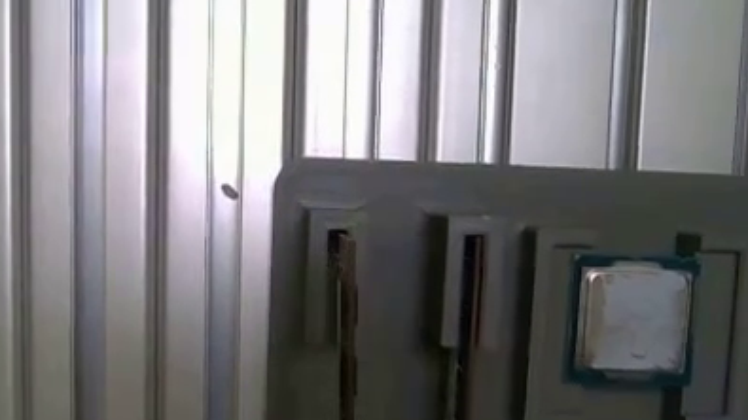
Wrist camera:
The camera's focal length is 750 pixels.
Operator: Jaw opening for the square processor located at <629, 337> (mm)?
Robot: Maybe 34 mm.
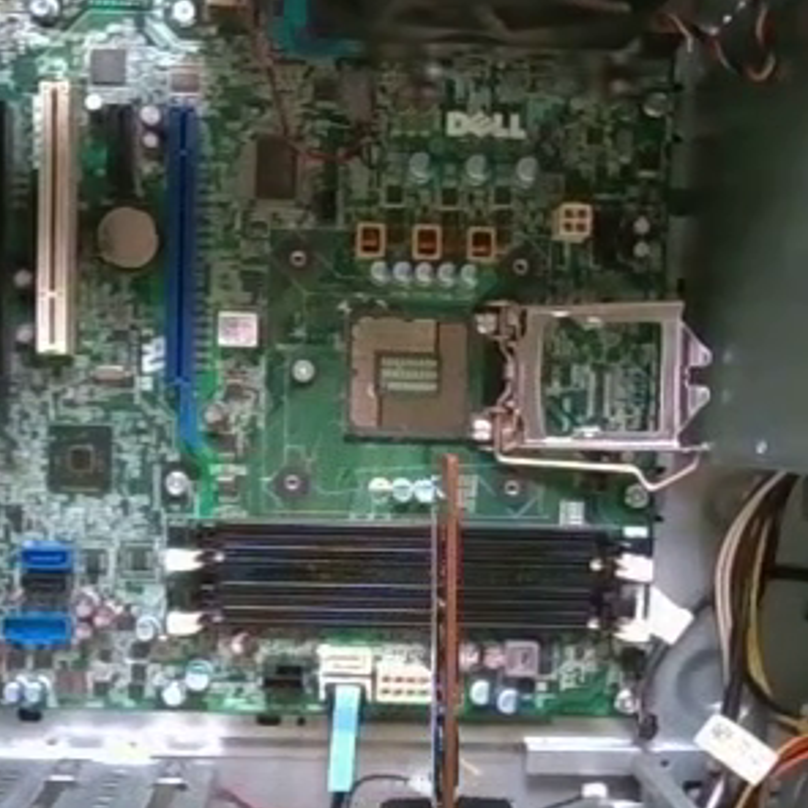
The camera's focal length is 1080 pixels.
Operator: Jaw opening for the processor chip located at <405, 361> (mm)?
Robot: Maybe 40 mm.
